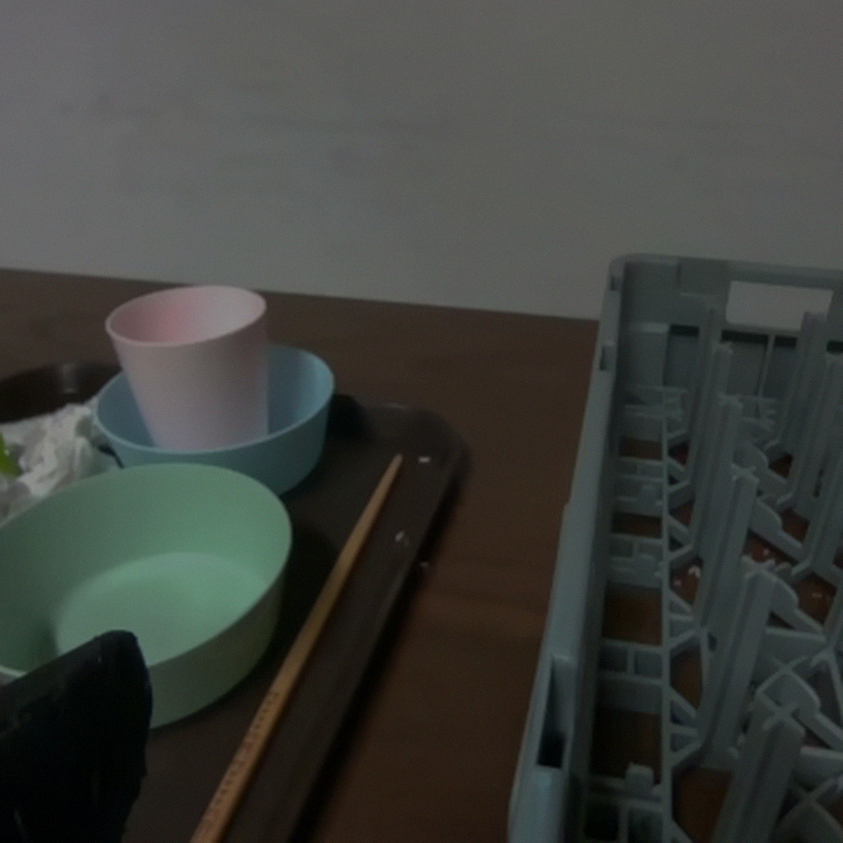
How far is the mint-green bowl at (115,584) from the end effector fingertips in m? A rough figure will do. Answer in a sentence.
The mint-green bowl at (115,584) lies roughly 0.29 m from the fingertips.
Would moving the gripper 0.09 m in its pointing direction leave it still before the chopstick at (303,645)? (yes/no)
Yes
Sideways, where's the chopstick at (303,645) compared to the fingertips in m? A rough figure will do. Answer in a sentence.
Taken left-right from the claw, the chopstick at (303,645) is located 0.08 m left.
